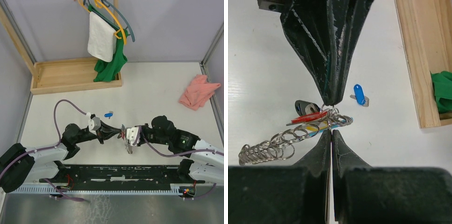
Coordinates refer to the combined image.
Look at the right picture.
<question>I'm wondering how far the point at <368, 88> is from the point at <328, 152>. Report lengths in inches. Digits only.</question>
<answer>14.0</answer>
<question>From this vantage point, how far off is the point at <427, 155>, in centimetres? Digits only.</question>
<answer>51.0</answer>
